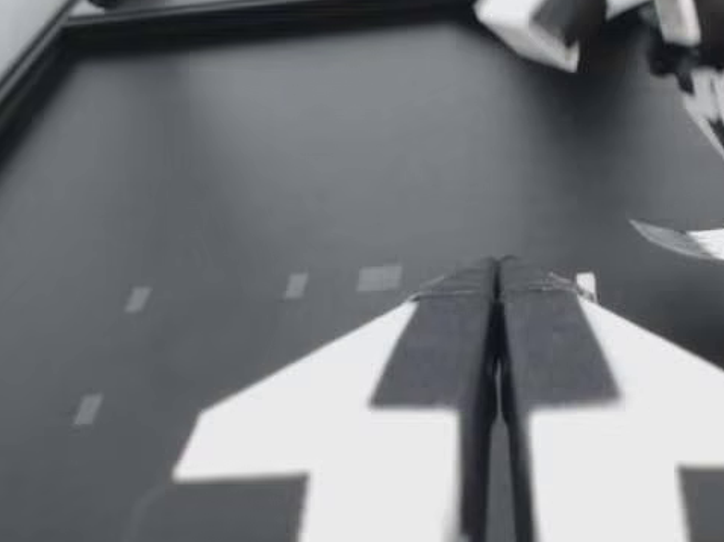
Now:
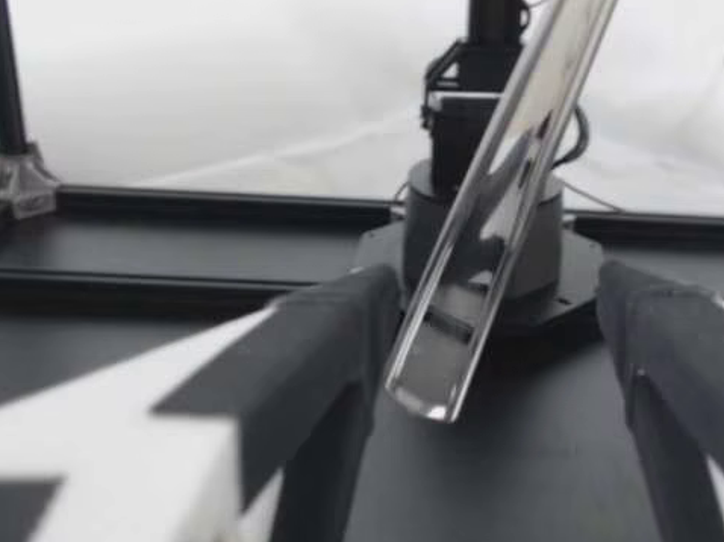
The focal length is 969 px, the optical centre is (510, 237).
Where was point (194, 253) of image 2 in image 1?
out of view
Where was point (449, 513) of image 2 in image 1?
[564, 150]
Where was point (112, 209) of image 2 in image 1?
out of view
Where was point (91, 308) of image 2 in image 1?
[213, 35]
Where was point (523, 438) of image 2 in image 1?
[627, 83]
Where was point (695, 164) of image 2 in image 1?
out of view
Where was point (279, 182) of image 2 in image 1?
out of view
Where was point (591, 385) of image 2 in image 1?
hidden
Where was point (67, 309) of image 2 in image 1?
[192, 40]
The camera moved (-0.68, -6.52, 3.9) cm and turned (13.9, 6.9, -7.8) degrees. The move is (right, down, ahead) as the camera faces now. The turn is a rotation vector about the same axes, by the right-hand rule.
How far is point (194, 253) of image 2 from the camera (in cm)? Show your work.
Same point in image 1: out of view, so can't triangulate
Depth ≈ 79.2 cm
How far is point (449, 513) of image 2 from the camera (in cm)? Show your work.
Same point in image 1: (564, 150)
Lens distortion: small
Without the rotation = (564, 150) rotated by (-13.9, -6.9, 7.8) degrees = (442, 386)
Shift in y = 386 - 513 = -127 px
Pixels from centre = 386 - 237 = 149 px
Depth = (focal length · move down - pixels from centre · move ahead) / shift = (969 · (-6.52) - 149 · 3.9) / (-127) = (-6317.88 - 581.1) / (-127) = -6898.98 / (-127) = 54.3 cm
